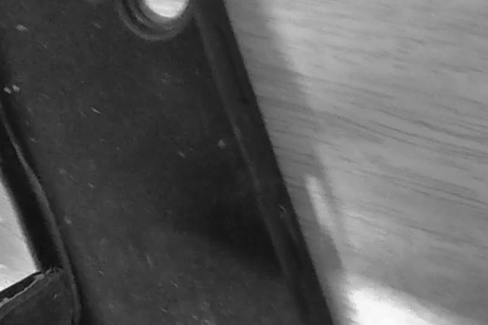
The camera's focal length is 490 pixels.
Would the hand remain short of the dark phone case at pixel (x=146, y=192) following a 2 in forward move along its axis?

Nope

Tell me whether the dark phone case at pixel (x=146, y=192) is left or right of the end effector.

Left

